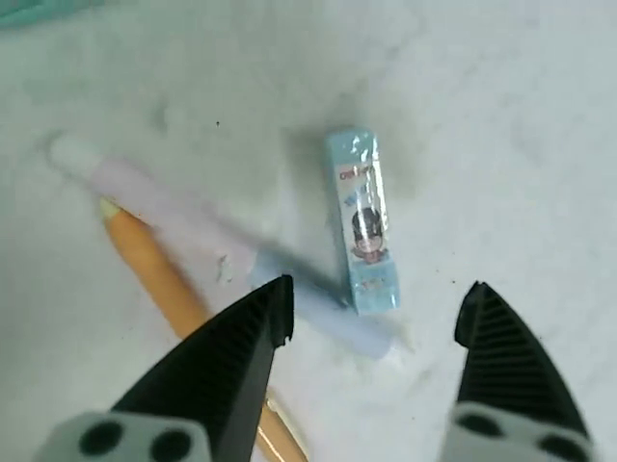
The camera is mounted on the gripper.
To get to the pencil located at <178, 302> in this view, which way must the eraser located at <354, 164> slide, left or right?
Left.
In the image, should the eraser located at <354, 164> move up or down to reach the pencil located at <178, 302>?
Down.
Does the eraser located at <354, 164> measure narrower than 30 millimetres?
Yes.
